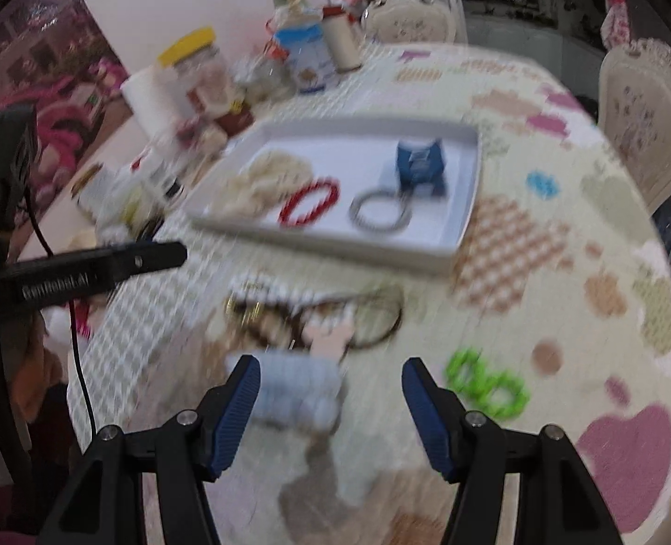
1. Can you tell how far the point at x=158, y=143 is from the camera?
A: 84 centimeters
B: 21 centimeters
C: 41 centimeters
D: 169 centimeters
C
2. Please report the distance between the lens and the point at x=174, y=72.
A: 12 centimeters
B: 22 centimeters
C: 40 centimeters
D: 6 centimeters
C
3. Guess how far the point at x=365, y=222 is from the lens.
A: 26 centimeters
B: 14 centimeters
C: 48 centimeters
D: 90 centimeters
A
4. Estimate the extra distance from the camera to the point at x=208, y=59 compared with the point at x=404, y=494.
A: 18 centimeters
B: 27 centimeters
B
